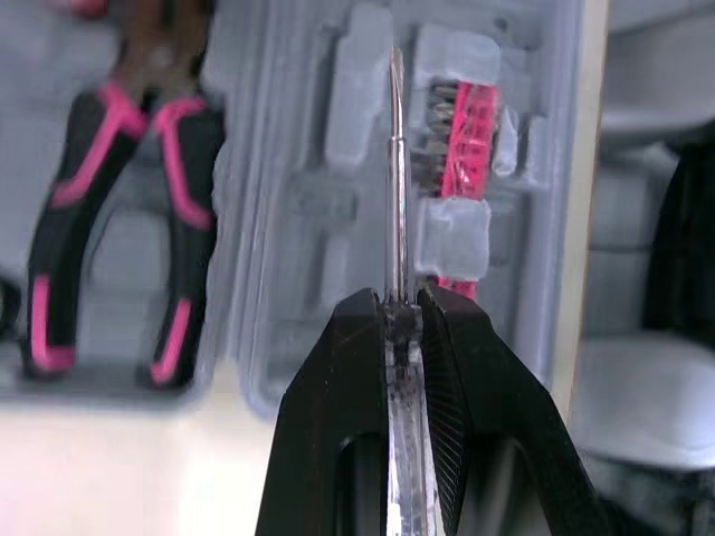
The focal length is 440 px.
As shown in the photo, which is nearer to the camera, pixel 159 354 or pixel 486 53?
pixel 159 354

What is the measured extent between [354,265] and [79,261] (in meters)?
0.10

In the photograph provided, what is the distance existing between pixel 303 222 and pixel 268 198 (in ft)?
0.05

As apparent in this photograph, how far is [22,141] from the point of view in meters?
0.15

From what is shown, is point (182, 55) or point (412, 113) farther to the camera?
point (412, 113)

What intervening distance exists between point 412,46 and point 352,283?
0.324ft

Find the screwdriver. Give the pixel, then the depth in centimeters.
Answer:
[393,180], 10.1 centimeters

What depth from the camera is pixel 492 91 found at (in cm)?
17.3

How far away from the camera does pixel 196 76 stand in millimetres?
152

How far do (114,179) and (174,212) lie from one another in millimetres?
26

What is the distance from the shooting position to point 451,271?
169 mm

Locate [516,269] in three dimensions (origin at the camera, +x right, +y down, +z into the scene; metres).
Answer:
(0.067, 0.001, 0.185)

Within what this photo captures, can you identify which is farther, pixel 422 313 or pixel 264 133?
pixel 264 133

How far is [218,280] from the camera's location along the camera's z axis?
6.19 inches

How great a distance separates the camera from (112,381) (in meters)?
0.15

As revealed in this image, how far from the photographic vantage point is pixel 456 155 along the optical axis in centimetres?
17.2

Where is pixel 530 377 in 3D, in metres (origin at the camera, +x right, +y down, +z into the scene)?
(0.025, 0.016, 0.064)

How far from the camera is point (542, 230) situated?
18.8cm
